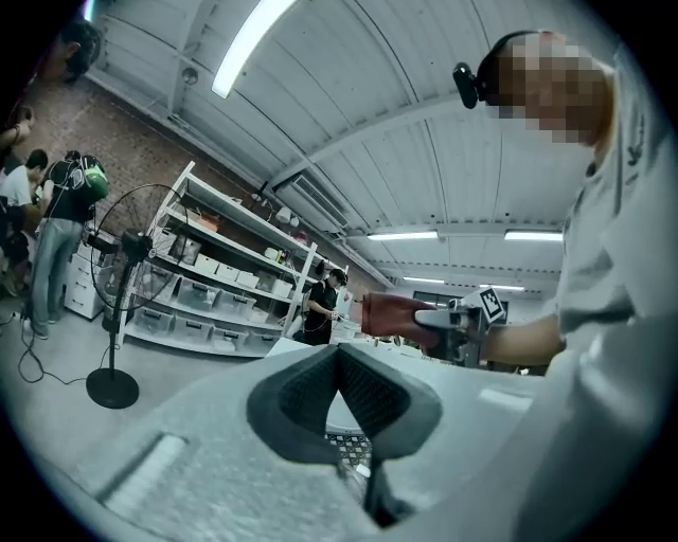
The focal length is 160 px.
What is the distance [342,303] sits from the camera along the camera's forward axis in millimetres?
3355

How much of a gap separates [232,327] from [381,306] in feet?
6.877

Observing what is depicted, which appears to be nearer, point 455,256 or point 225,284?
point 225,284

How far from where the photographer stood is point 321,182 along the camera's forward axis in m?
2.419

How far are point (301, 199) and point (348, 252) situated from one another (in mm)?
1946

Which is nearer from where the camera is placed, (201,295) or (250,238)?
(201,295)

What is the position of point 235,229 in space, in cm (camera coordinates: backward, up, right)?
(-216.3, 57.8, -156.0)

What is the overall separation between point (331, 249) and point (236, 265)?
2.179 meters

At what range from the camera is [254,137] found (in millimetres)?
1715

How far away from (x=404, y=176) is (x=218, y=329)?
2927 millimetres

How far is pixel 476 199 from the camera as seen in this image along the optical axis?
1.670m

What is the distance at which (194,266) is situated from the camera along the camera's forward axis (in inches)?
52.90

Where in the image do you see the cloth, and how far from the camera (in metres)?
[394, 317], 0.256 metres

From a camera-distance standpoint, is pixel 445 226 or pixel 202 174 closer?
pixel 202 174

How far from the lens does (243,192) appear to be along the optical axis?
221.8 cm

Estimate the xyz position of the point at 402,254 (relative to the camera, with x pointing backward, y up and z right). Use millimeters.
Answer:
(-4110, 336, 1706)

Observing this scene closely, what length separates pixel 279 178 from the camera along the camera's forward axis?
88.87 inches

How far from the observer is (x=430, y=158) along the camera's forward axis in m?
1.444
